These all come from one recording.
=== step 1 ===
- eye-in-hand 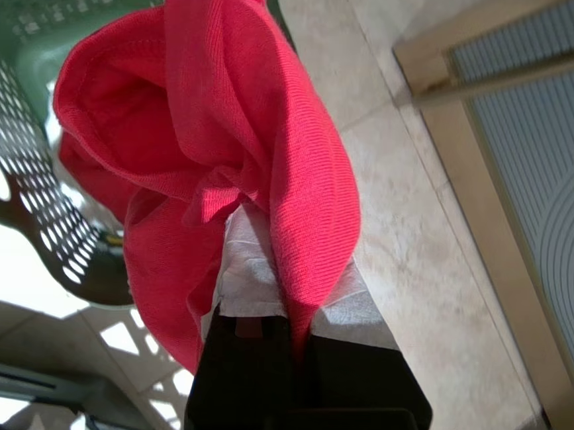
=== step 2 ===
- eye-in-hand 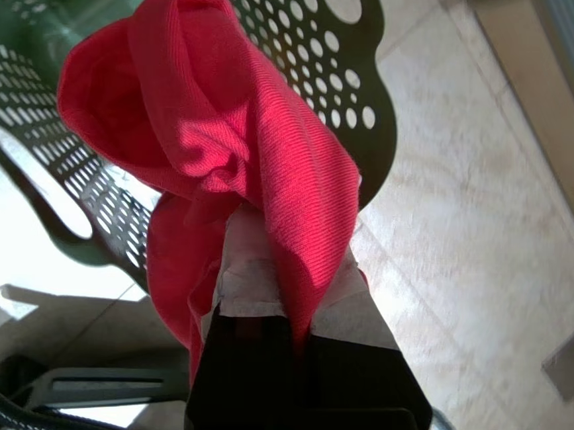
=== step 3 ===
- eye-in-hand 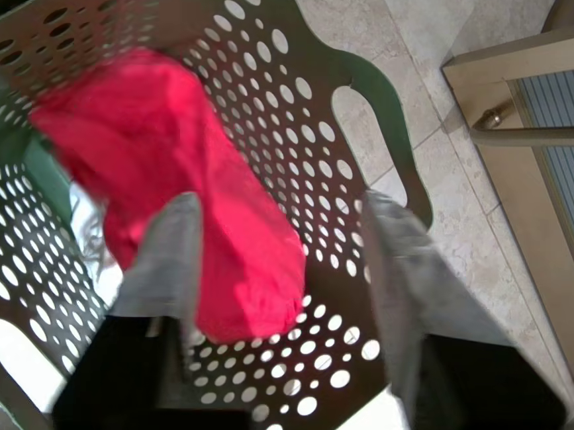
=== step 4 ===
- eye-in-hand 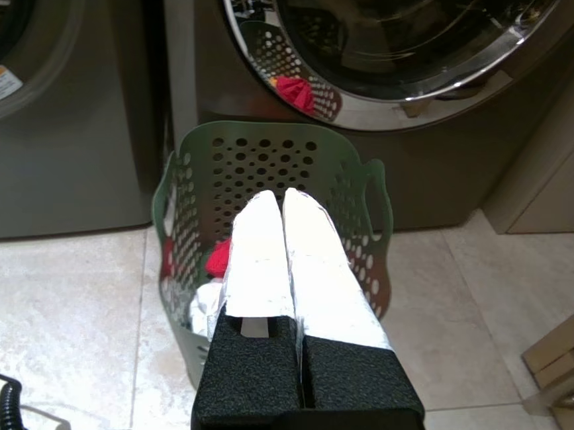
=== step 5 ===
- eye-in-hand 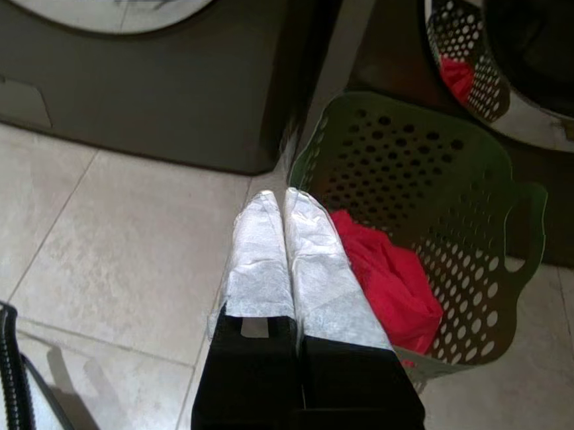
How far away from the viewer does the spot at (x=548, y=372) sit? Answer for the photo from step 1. About 94.0 centimeters from the camera.
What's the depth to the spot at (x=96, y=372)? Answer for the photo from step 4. Roughly 69.0 centimeters.
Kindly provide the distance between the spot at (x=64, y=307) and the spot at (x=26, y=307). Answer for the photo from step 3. They're about 6.0 centimeters apart.
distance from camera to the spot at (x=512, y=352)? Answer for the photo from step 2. I'd say 95.4 centimeters.
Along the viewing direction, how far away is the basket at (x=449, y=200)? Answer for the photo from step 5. Around 73.4 centimeters.
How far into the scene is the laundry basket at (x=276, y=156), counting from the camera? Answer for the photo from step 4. Estimated at 74.1 centimeters.
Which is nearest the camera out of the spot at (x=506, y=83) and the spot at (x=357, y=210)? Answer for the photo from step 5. The spot at (x=506, y=83).
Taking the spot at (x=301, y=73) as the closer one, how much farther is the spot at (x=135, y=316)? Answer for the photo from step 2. Close to 17.3 centimeters.
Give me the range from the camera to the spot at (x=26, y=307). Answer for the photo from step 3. Somewhere near 30.3 centimeters.
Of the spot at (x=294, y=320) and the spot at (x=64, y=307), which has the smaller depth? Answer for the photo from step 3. The spot at (x=64, y=307).
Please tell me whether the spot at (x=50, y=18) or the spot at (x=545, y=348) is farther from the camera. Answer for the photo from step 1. the spot at (x=545, y=348)
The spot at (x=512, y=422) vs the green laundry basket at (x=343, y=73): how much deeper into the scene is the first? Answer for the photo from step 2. It's 58.1 centimeters farther away.
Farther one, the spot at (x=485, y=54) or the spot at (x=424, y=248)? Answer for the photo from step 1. The spot at (x=424, y=248) is further.
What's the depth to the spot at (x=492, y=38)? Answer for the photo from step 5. Close to 56.0 centimeters.
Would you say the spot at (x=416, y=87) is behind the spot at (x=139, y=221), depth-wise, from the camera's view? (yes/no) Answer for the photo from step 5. no
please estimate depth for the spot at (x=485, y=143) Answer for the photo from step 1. The camera is 76.4 centimeters from the spot at (x=485, y=143).
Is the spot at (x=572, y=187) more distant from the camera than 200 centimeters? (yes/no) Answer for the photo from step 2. no
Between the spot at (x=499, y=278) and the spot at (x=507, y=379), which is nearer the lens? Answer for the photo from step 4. The spot at (x=507, y=379) is closer.
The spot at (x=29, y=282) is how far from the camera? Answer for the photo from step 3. Roughly 33.2 centimeters from the viewpoint.
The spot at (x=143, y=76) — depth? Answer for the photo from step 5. Its depth is about 71.1 centimeters.
